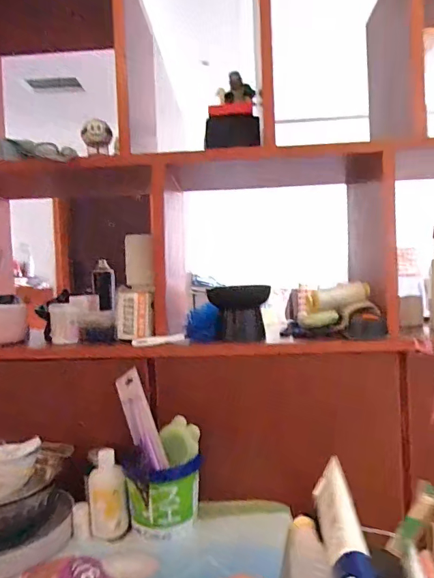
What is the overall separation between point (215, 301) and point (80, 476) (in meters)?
0.41

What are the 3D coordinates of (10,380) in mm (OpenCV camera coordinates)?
(-478, 212, 961)

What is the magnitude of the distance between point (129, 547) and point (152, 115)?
974 millimetres

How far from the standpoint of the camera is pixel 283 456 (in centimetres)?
83.0

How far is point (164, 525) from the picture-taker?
67.9cm

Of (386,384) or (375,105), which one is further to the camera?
(375,105)

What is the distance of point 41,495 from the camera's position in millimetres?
696

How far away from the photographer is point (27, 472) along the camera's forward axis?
71.3 cm

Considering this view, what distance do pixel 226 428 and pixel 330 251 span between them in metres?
0.62

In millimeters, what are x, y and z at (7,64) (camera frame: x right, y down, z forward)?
(-572, -615, 1136)

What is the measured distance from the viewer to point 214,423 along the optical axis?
822mm

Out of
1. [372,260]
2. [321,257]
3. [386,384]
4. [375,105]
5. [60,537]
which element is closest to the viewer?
[60,537]

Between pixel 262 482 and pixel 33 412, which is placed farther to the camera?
pixel 33 412

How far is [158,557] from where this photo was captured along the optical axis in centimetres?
66.0

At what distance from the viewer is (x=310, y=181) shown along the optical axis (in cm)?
109.0

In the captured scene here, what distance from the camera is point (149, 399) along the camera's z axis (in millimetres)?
794

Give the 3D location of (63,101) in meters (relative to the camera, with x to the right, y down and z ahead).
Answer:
(-0.489, -0.598, 1.320)

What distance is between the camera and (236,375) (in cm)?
83.0

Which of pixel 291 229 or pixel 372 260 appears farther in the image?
pixel 291 229

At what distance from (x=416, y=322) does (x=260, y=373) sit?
0.44 m

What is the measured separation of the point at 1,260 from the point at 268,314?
73.1cm

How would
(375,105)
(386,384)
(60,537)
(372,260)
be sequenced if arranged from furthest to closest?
(375,105) → (372,260) → (386,384) → (60,537)

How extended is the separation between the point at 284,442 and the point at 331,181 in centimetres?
66.4
